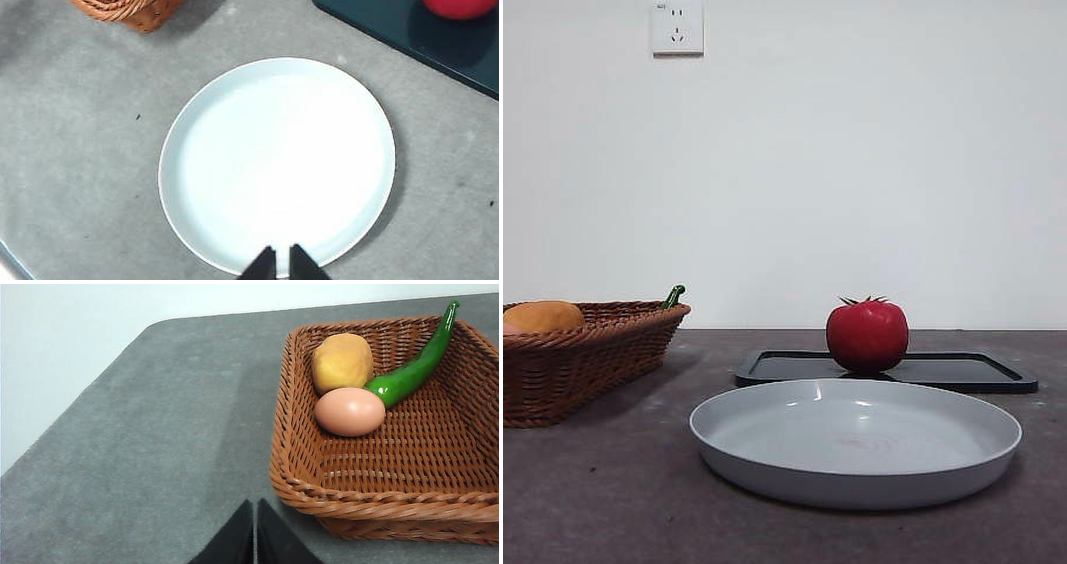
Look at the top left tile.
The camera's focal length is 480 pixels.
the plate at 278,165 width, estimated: 7.3 in
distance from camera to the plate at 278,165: 15.1 in
